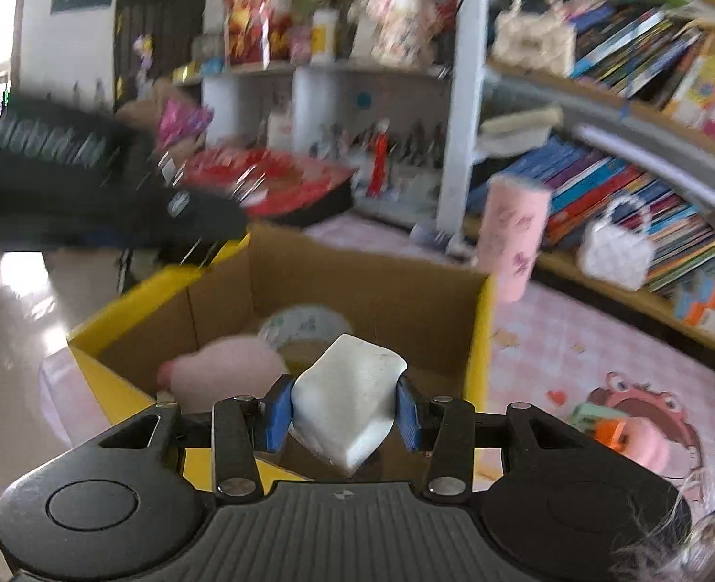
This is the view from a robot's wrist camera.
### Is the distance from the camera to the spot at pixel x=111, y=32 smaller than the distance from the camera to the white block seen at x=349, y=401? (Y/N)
N.

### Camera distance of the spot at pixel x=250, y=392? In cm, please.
19.9

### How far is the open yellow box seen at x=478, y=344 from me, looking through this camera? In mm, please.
219

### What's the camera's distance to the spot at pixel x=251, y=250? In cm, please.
35.2

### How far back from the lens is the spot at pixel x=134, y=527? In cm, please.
3.8

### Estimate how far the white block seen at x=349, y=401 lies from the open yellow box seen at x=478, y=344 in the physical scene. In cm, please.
12.7

